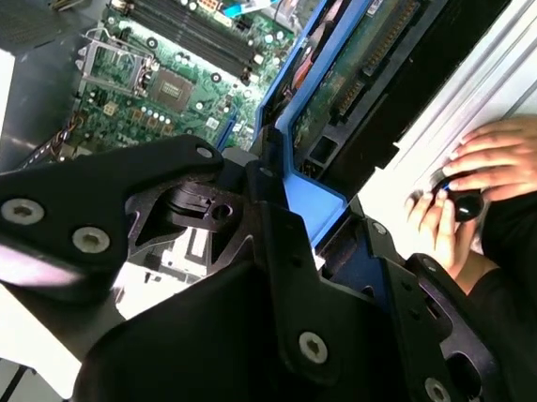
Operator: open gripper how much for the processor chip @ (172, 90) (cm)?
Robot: ~4.0 cm
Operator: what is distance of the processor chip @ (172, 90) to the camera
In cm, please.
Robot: ~41.6 cm
